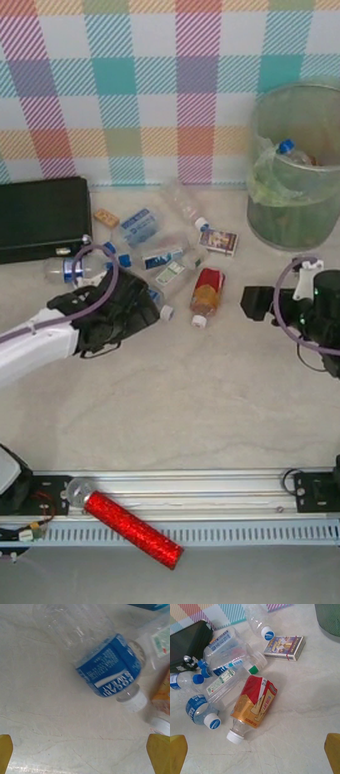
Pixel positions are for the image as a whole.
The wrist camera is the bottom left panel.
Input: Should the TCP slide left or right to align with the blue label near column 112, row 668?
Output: From what I can see, right.
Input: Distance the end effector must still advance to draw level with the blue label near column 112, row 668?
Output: That'd be 6 cm.
